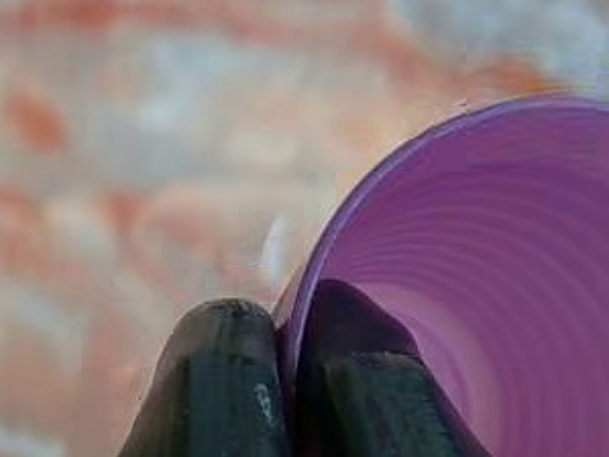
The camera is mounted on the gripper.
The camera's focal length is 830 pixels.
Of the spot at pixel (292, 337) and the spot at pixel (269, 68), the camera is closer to the spot at pixel (292, 337).
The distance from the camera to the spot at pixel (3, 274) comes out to 9.4 inches.
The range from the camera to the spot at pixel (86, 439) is 8.3 inches.
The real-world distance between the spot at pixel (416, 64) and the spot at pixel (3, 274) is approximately 10.1 inches.
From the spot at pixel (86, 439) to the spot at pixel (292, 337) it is 5.8 inches.
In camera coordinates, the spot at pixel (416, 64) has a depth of 16.8 inches.
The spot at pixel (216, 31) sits 15.0 inches from the camera.
